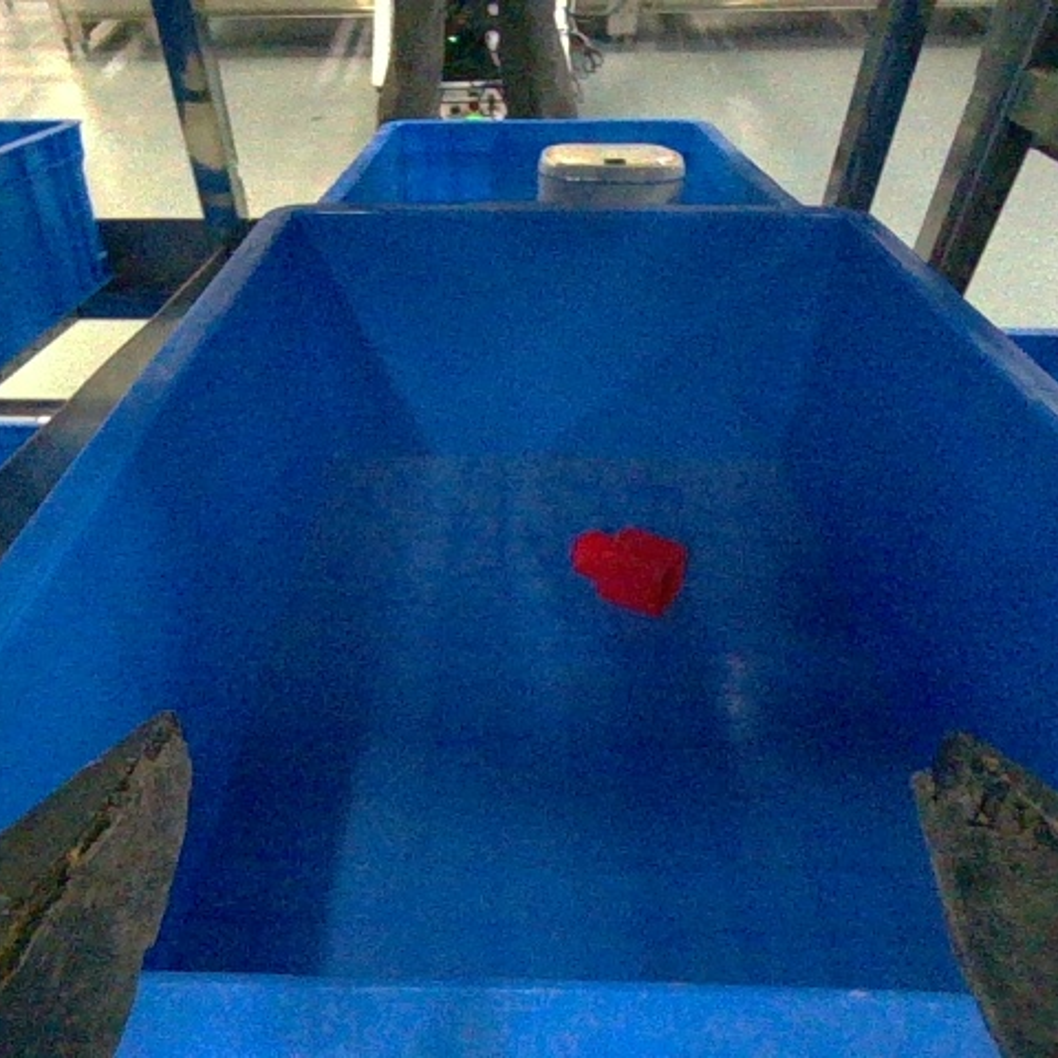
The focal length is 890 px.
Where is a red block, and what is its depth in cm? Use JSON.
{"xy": [631, 567], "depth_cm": 47.7}
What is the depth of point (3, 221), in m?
0.787
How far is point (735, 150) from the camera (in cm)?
78.2
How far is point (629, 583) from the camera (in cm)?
48.2
